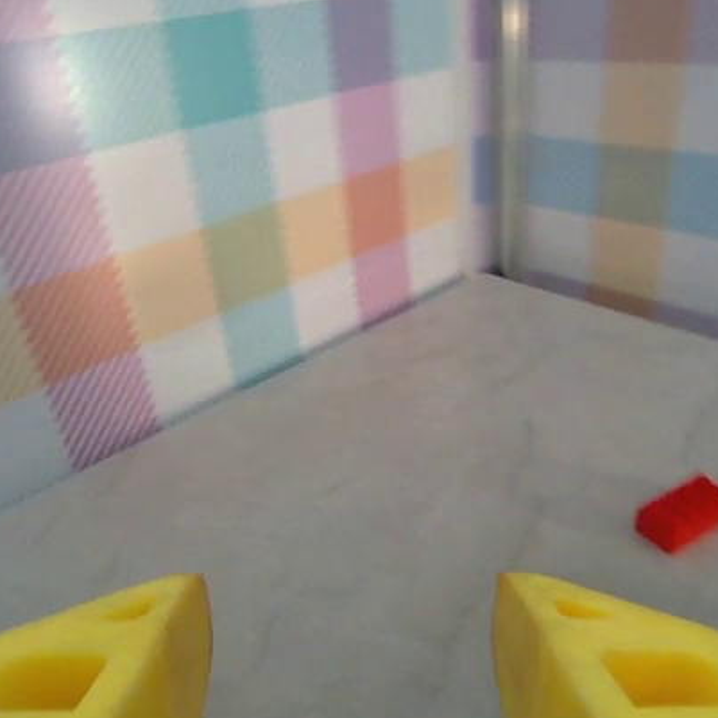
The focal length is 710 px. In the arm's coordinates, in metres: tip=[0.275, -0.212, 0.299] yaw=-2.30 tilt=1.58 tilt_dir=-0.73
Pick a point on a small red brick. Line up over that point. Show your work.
Small red brick: pixel (683, 514)
Spot straight below the gripper: below the picture
Gap right in the picture ≈ 0.202 m
Gap up in the picture ≈ 0.304 m
Picture right, in the arm's axes = (cos(yaw), sin(yaw)) = (cos(-2.30), sin(-2.30)) = (-0.666, -0.746)
Picture up, in the arm's axes = (-sin(yaw), cos(yaw)) = (0.746, -0.666)
Move = gap right * picture right + gap up * picture up = 0.202 * (-0.666, -0.746) + 0.304 * (0.746, -0.666) = (0.092, -0.353) m
Goal = tip + move = (0.275, -0.212) + (0.092, -0.353) = (0.367, -0.565) m
Distance to move = sqrt(0.092^2 + (-0.353)^2) = 0.365 m
Lined up already (within 0.02 m)? 0.365 >= 0.02, so no
